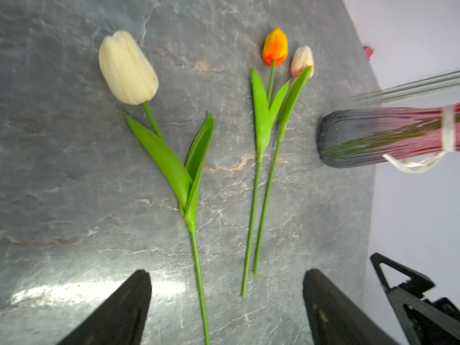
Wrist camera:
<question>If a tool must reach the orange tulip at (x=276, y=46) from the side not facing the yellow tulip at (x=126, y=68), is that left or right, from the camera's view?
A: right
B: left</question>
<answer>A: right</answer>
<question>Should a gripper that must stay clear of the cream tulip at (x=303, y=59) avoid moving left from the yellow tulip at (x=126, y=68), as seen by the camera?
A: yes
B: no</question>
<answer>B: no</answer>
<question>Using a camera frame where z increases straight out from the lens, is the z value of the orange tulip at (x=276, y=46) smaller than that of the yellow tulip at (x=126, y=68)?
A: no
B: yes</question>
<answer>A: no</answer>
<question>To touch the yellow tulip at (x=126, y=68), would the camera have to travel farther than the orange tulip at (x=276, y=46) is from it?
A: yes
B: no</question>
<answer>B: no</answer>
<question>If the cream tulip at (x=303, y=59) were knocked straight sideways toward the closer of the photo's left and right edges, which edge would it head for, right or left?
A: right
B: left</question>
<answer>A: right</answer>
